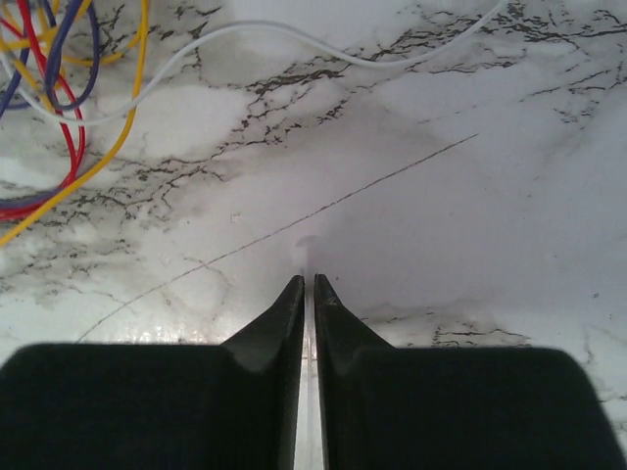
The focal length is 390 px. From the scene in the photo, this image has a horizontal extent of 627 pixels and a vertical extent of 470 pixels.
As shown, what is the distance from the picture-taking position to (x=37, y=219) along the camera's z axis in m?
0.152

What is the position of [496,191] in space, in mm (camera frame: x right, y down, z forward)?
(67, -17, 143)

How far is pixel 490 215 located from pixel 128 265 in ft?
0.470

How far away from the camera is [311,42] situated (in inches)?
5.26

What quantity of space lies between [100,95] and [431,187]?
0.127 m

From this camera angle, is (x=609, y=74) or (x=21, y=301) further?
(x=21, y=301)

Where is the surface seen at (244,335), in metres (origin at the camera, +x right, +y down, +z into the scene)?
(-0.016, 0.022, 0.087)

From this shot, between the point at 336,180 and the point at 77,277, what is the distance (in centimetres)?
11.3

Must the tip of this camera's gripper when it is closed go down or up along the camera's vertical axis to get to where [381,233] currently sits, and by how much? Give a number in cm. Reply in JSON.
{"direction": "up", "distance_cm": 1.9}

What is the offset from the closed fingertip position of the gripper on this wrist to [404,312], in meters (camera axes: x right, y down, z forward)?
(0.041, 0.013, 0.006)

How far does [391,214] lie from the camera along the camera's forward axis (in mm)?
146

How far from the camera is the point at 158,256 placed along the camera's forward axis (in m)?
0.153

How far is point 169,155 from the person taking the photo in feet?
0.473

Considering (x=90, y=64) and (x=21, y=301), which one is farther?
(x=21, y=301)

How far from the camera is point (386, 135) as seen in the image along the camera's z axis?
0.140 m

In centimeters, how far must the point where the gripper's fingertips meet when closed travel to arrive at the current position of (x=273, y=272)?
1.2

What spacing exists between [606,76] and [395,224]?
0.291ft

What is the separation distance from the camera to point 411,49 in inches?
5.24

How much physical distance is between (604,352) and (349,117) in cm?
14.0

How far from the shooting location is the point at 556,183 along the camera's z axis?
14.1 centimetres

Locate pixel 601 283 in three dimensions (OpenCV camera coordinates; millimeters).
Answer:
(112, 18, 149)

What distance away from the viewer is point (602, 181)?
14.0 cm

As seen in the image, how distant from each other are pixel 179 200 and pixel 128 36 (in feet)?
0.197

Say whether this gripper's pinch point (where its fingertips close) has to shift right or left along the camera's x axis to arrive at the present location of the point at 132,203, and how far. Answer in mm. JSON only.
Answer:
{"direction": "left", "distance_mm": 65}
